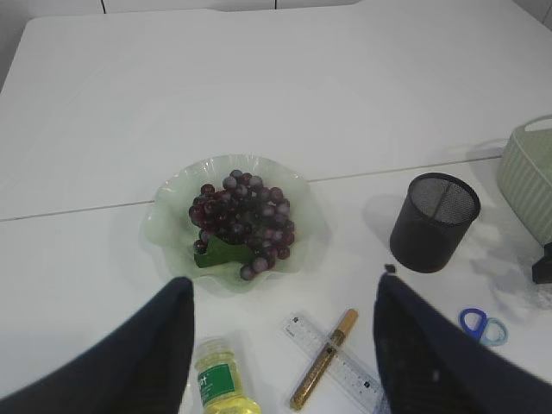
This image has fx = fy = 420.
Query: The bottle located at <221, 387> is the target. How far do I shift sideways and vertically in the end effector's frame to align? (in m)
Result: Left 0.056 metres / down 0.240 metres
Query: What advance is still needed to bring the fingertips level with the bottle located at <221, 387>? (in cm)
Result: 20.6 centimetres
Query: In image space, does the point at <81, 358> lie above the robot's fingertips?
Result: No
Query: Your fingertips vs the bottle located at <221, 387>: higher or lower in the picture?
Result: Higher
